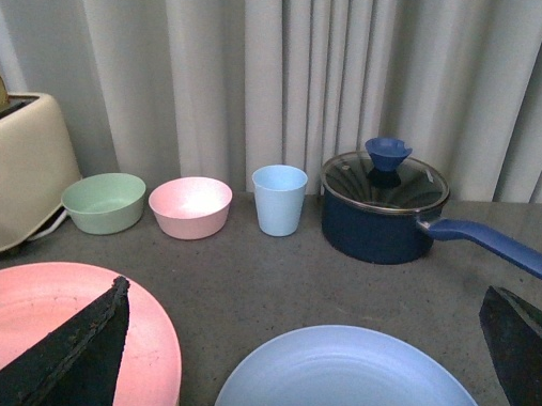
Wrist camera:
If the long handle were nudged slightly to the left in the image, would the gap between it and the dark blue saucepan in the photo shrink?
yes

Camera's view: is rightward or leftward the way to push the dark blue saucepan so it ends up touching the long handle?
rightward

